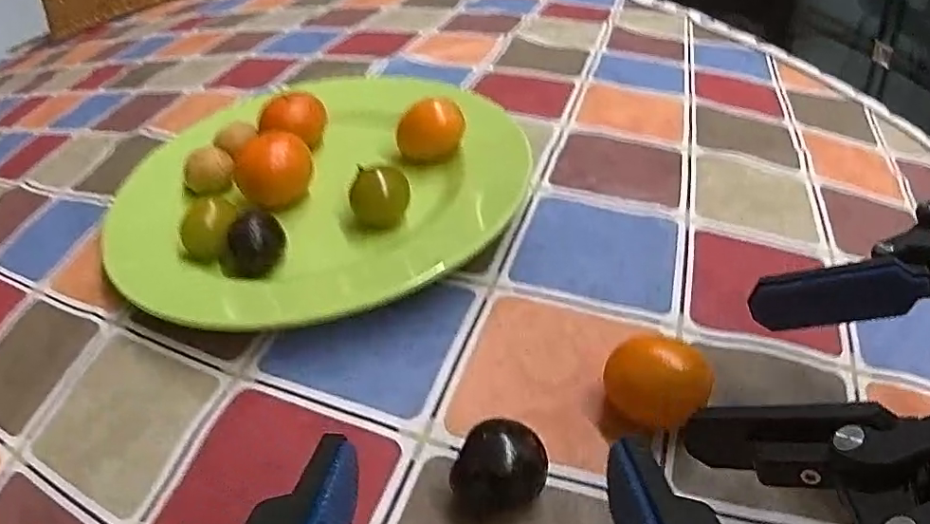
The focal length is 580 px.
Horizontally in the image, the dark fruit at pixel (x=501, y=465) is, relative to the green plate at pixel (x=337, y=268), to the right.
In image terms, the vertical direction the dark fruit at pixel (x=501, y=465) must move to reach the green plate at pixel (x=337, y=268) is up.
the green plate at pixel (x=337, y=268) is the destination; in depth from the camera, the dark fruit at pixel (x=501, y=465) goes farther
